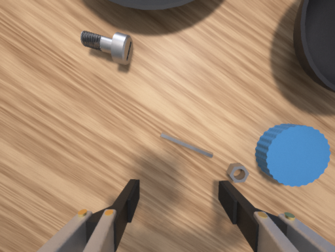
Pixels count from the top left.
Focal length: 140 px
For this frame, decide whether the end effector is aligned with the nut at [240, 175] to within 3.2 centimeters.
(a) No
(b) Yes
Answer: a
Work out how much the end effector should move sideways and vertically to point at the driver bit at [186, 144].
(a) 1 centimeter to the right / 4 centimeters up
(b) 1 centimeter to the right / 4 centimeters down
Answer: a
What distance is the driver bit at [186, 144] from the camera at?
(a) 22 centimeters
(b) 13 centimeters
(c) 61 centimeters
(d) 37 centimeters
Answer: b
